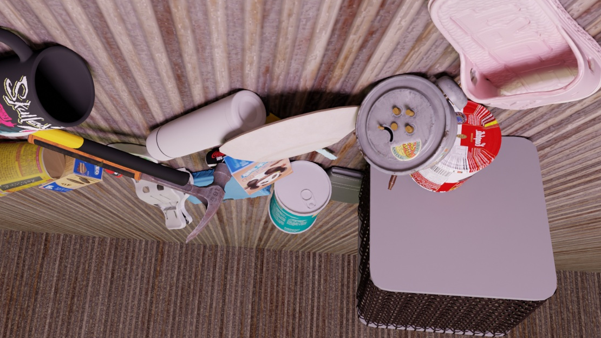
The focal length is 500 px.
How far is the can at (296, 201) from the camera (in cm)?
92.2
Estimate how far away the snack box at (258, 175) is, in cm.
78.3
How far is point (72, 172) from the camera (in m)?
0.93
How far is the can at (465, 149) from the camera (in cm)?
60.8
